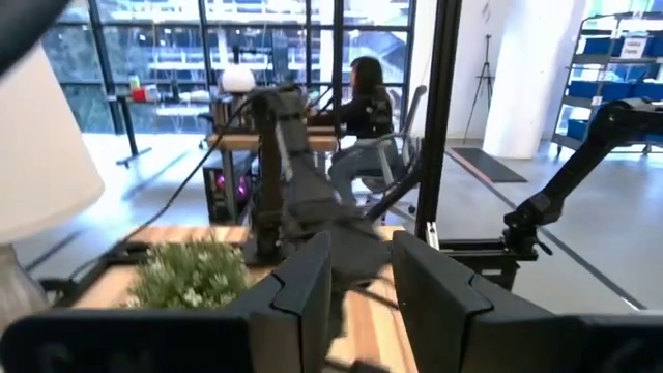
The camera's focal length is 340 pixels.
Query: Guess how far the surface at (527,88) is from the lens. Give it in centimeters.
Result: About 427.3 centimeters
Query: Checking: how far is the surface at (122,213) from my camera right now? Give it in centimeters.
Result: About 292.9 centimeters
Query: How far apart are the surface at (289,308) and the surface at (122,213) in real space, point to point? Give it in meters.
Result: About 3.419 meters
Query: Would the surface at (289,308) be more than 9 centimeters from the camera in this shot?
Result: No
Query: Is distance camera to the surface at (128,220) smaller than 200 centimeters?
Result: No
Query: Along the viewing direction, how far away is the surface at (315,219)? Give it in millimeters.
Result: About 385 millimeters
